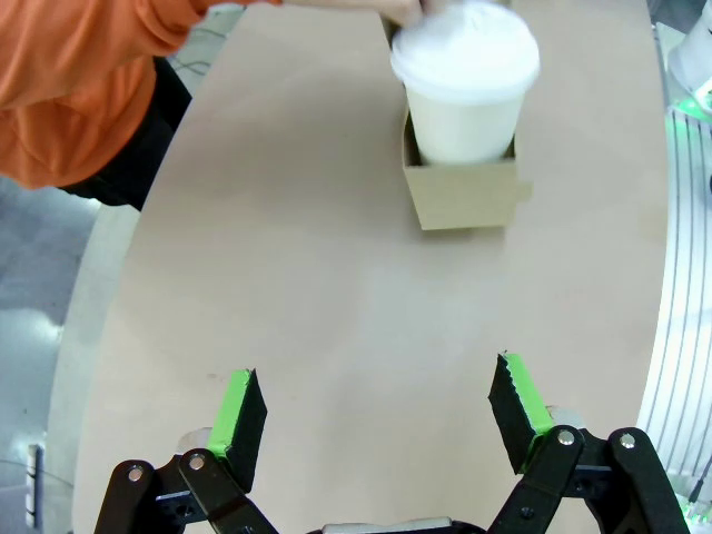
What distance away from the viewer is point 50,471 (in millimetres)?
1405

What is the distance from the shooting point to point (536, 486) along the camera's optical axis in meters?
0.07

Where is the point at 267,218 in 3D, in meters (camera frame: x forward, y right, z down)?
(0.427, -0.095, -0.059)

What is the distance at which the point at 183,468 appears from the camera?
0.09 meters

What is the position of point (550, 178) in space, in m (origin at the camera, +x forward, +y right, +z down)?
(0.381, 0.203, -0.099)

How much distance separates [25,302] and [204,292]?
6.743 ft

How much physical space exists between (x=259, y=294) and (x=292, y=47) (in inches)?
13.09

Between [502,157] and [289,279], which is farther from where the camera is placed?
[289,279]

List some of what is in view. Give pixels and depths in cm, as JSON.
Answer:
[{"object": "carrier", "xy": [462, 189], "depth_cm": 30.6}]

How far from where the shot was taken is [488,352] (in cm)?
35.6

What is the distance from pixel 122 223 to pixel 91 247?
223 mm

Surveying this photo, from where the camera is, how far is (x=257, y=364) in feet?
1.29

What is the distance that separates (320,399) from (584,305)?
272 millimetres

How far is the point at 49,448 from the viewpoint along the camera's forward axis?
4.699ft

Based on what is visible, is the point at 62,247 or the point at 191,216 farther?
the point at 62,247

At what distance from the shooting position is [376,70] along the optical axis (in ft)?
1.47

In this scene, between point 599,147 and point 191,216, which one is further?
point 191,216

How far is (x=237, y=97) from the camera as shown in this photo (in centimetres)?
47.5
